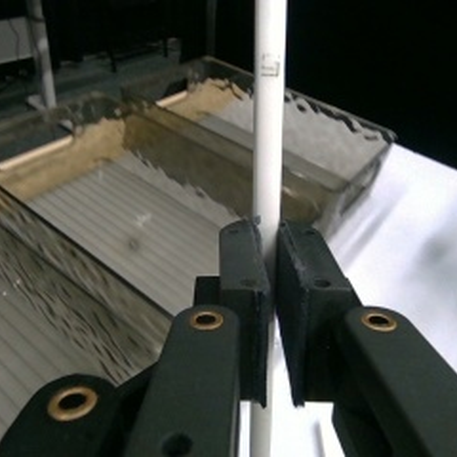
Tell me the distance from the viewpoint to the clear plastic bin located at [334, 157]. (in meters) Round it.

around 0.49 metres

